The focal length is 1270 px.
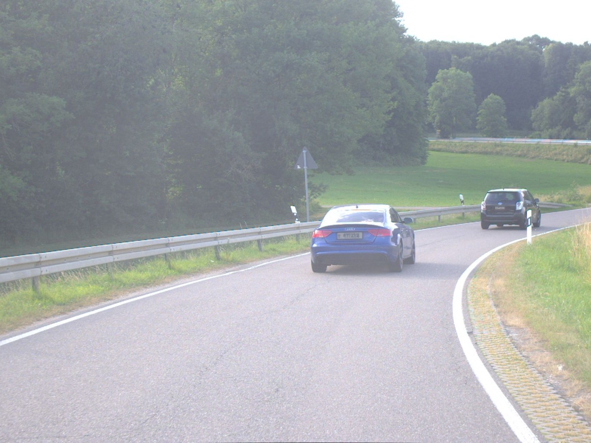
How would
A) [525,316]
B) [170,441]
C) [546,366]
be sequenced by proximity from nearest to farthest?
[170,441] < [546,366] < [525,316]

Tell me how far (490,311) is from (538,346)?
12.4 feet

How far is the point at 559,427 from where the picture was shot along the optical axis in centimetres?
883

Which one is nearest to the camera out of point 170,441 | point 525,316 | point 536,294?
point 170,441

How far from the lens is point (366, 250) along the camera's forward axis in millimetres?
23863

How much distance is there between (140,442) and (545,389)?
4042mm

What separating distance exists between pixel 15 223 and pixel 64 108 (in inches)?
280

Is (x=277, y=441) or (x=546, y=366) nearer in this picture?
(x=277, y=441)

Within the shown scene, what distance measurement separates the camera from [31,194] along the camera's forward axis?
71.9m

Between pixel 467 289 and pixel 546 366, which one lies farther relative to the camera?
pixel 467 289

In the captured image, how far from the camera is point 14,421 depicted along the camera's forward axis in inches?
347

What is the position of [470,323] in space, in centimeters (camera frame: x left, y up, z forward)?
(-223, -129, 1612)

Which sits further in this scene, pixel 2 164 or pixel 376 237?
pixel 2 164

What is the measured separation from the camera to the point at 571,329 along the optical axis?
15.1m

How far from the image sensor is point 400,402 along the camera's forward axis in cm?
978

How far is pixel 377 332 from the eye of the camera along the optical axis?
48.9 ft

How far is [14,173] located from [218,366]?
5913 cm

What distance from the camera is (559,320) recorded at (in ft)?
52.9

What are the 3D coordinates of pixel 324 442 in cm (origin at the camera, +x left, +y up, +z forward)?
(-19, -142, 816)

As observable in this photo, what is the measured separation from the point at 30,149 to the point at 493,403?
216ft

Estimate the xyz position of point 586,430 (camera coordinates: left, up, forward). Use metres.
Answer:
(-2.02, -1.44, 8.77)

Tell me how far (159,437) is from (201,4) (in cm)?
7229

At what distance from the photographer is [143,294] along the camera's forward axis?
2067cm
